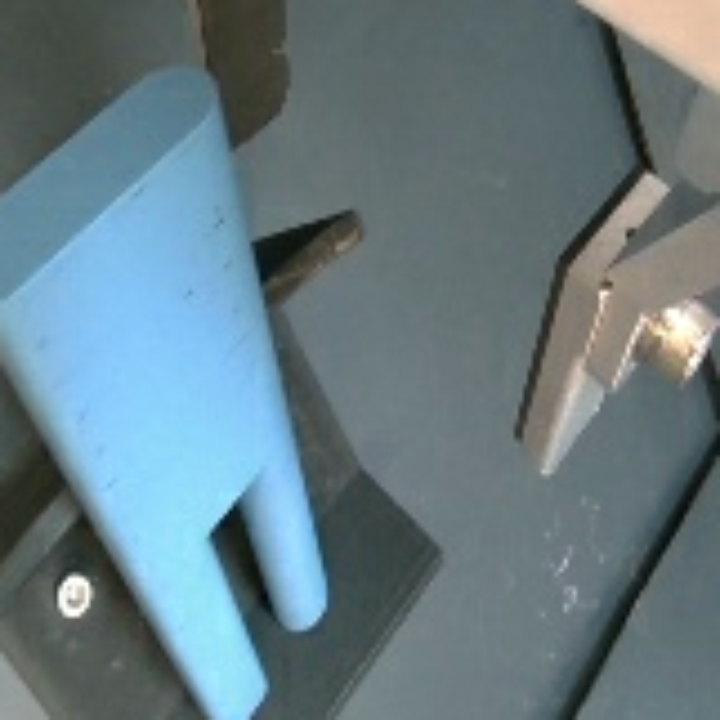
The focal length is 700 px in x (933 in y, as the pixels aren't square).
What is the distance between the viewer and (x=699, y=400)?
39.6cm

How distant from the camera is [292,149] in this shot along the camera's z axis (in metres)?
0.257

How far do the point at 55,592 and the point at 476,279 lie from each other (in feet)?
0.625

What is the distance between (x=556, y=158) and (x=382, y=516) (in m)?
0.162

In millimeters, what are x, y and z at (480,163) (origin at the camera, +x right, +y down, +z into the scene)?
(52, -64, 306)

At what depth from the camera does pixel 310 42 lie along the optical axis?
0.855 feet

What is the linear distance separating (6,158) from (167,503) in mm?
106

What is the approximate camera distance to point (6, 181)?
206mm

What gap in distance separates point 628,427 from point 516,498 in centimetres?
8.3

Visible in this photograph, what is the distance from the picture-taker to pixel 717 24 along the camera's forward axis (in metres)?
0.067

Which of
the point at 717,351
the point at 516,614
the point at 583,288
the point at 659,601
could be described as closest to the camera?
the point at 583,288

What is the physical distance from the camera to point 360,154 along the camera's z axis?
0.895ft

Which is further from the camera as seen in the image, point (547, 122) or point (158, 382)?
point (547, 122)

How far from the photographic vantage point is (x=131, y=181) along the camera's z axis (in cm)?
11.8

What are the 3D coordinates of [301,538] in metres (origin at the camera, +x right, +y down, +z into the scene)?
(-0.017, 0.040, 0.208)

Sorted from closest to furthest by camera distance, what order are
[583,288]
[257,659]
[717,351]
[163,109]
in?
[583,288]
[163,109]
[257,659]
[717,351]

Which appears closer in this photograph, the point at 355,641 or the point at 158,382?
the point at 158,382

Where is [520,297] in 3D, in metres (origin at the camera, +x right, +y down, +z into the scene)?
(0.073, -0.021, 0.320)

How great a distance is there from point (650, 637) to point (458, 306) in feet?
0.538

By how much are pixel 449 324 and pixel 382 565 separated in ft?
0.291

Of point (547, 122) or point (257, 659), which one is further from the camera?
point (547, 122)

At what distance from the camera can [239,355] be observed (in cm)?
15.5

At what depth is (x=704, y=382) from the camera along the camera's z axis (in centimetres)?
39.7
